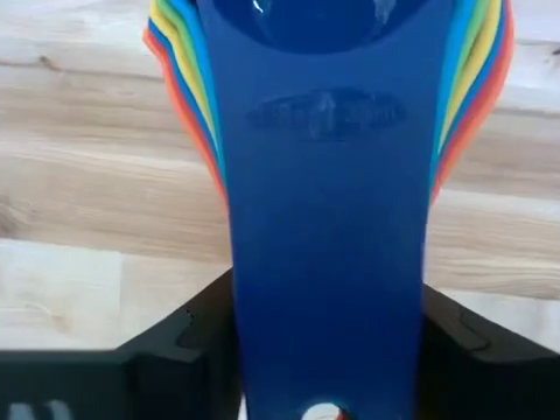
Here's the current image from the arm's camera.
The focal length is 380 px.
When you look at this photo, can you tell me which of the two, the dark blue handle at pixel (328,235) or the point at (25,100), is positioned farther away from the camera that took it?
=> The point at (25,100).
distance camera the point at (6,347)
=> 176mm.
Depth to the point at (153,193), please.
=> 163mm.
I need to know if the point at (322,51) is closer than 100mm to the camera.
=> Yes.
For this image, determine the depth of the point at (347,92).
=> 60mm.
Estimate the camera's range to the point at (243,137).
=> 62mm.
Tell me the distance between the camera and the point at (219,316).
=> 71mm.
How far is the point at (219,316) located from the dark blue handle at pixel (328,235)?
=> 26mm.
